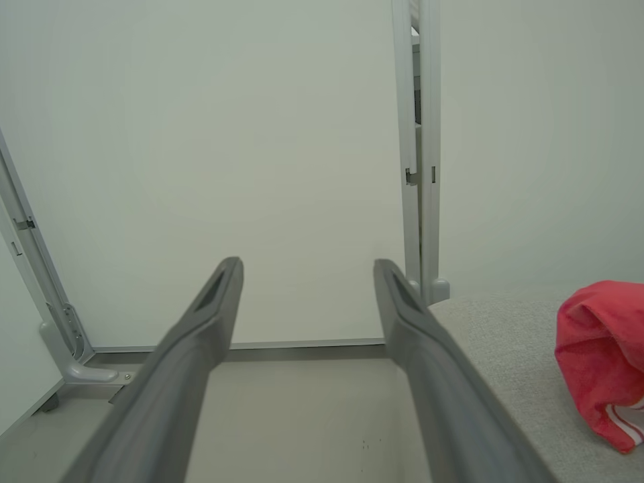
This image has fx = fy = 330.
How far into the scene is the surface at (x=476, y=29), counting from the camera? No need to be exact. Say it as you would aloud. Twenty-four inches
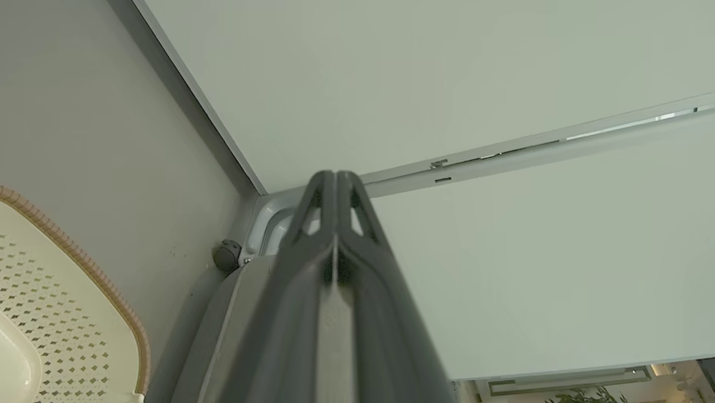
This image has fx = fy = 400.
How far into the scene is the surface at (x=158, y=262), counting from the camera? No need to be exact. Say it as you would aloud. Twenty-seven inches
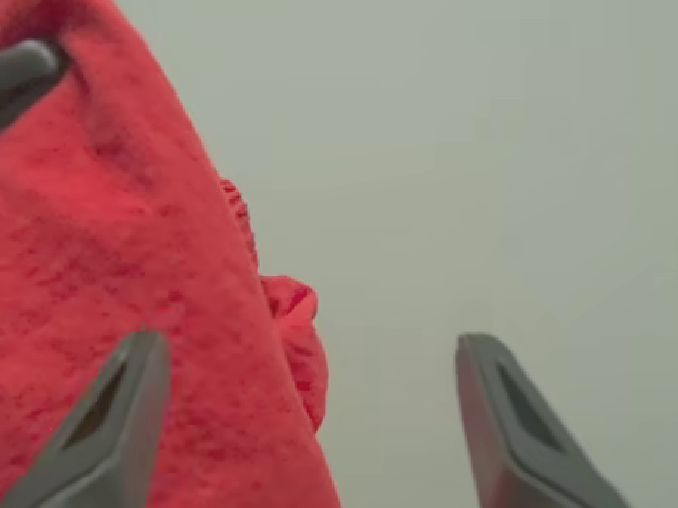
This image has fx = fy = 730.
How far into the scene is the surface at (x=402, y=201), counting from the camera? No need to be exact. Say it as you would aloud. Thirty-one inches
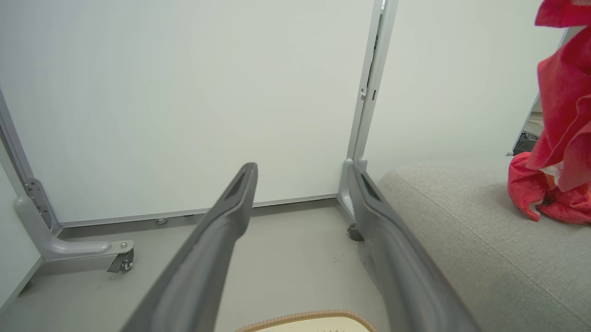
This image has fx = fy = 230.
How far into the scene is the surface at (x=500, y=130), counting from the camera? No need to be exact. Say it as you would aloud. Forty-two inches
